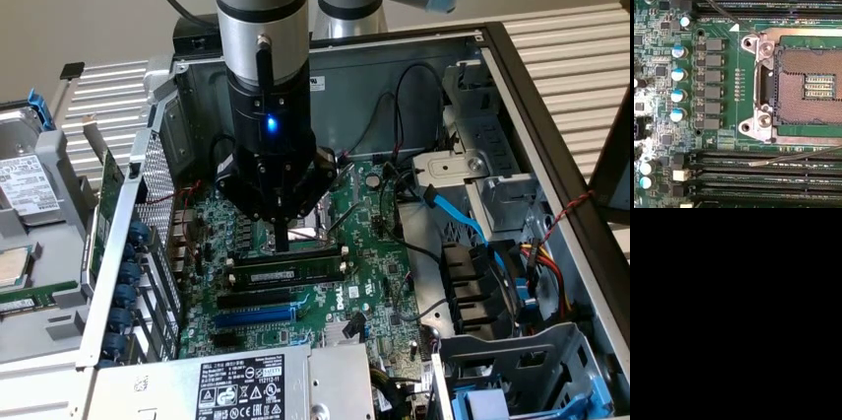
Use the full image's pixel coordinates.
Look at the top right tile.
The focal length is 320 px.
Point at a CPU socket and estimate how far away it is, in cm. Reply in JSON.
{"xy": [818, 86], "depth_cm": 20.9}
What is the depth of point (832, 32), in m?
0.209
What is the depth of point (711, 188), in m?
0.211
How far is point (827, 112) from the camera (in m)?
0.208
